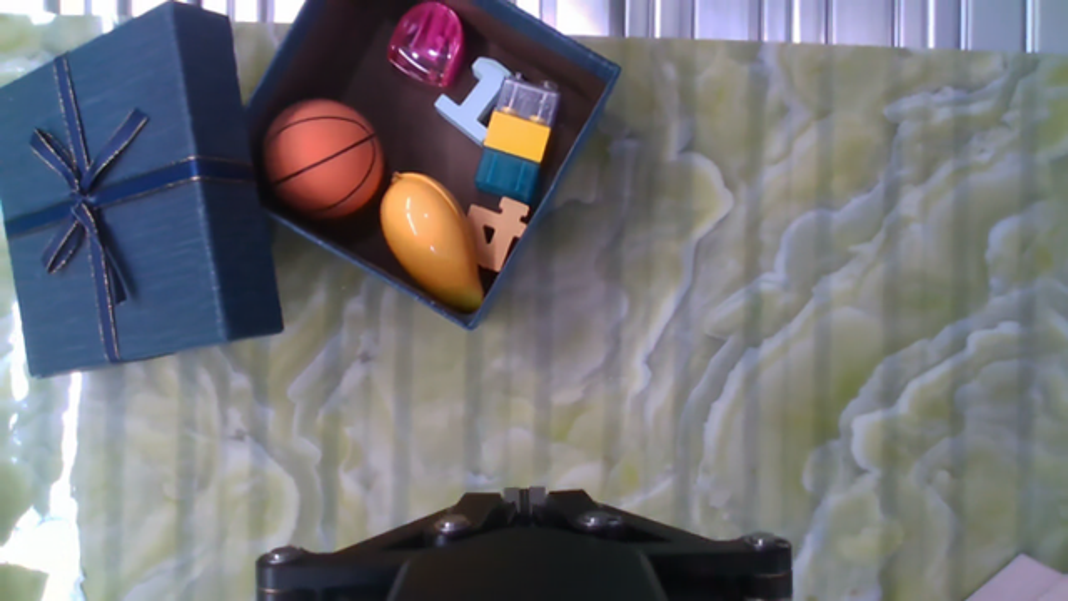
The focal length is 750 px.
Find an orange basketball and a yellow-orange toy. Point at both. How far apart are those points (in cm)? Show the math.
Orange basketball: pixel (324, 161), depth ≈ 37.0 cm
Yellow-orange toy: pixel (424, 222), depth ≈ 39.3 cm
Offset across the image ≈ 5.3 cm
Depth offset = 39.3 - 37.0 = 2.3 cm
Straight-line distance = sqrt(offset across the image^2 + depth offset^2) = sqrt(5.3^2 + 2.3^2) = 5.8 cm
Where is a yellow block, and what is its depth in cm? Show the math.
Pixel: (518, 136)
Edge pixels: (487, 127), (546, 146)
Apparent span = sqrt((546 - 487)^2 + (146 - 127)^2) = 62 px
Real span ≈ 3.3 cm
Depth = focal length * real span / apparent span = 750 * 3.3 / 62 = 39.9 cm
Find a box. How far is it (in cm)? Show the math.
Pixel: (176, 252)
Edge pixels: (104, 35), (158, 354)
Apparent span = sqrt((158 - 104)^2 + (354 - 35)^2) = 324 px
Real span ≈ 14.9 cm
Depth = focal length * real span / apparent span = 750 * 14.9 / 324 = 34.5 cm
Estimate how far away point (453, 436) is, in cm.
43.1
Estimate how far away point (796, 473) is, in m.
0.436
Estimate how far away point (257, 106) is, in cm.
36.6
